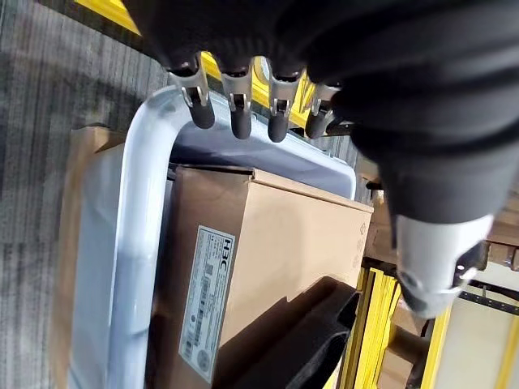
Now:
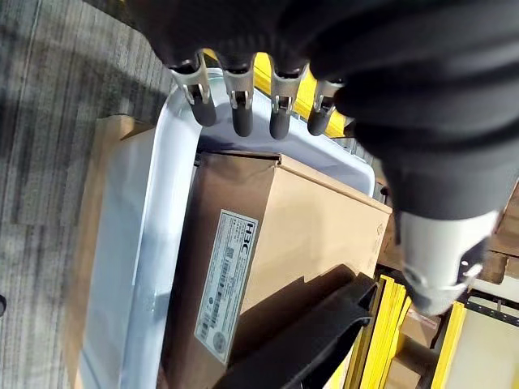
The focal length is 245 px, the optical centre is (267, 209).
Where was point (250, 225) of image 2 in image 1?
[227, 241]
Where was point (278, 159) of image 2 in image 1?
[251, 173]
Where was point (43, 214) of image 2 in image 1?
[20, 231]
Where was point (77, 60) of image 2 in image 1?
[46, 70]
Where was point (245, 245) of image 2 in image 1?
[223, 262]
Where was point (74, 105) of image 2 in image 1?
[46, 117]
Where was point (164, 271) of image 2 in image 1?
[141, 293]
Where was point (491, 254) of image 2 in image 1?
hidden
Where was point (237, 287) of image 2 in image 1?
[217, 305]
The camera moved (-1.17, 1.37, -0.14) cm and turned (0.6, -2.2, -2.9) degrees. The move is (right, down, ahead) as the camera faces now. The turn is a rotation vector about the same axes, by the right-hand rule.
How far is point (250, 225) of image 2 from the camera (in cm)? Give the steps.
Same point in image 1: (227, 241)
Lens distortion: small
Corrected for the turn = (227, 241) rotated by (-0.6, 2.2, 2.9) degrees = (235, 242)
Disparity in y = 242 - 225 = 17 px
Pixels from centre = 242 - 209 = 33 px
Depth = (focal length × move down - pixels from centre × move ahead) / disparity = (245 × 1.37 - 33 × (-0.14)) / 17 = (335.65 - (-4.62)) / 17 = 340.27 / 17 = 20.0 cm
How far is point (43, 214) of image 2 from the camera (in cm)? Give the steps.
Same point in image 1: (20, 231)
Lens distortion: small
Corrected for the turn = (20, 231) rotated by (-0.6, 2.2, 2.9) degrees = (37, 221)
Disparity in y = 221 - 214 = 7 px, too small to triangulate
Estimated depth ≈ 44.5 cm
